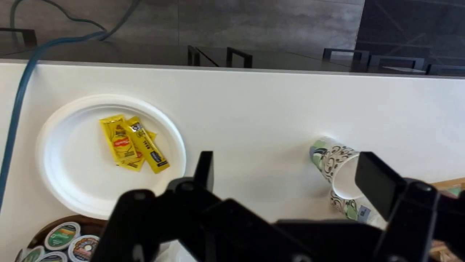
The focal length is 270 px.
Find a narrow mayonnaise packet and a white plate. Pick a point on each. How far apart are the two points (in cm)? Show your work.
Narrow mayonnaise packet: pixel (154, 157), depth ≈ 45.6 cm
White plate: pixel (83, 177), depth ≈ 45.3 cm
Difference across the image ≈ 12.5 cm
Depth difference = 45.6 - 45.3 = 0.3 cm
Total distance = √(difference across the image² + depth difference²) = √(12.5² + 0.3²) = 12.5 cm
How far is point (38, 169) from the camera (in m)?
0.424
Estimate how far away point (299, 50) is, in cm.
140.2
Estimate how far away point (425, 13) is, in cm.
143.1
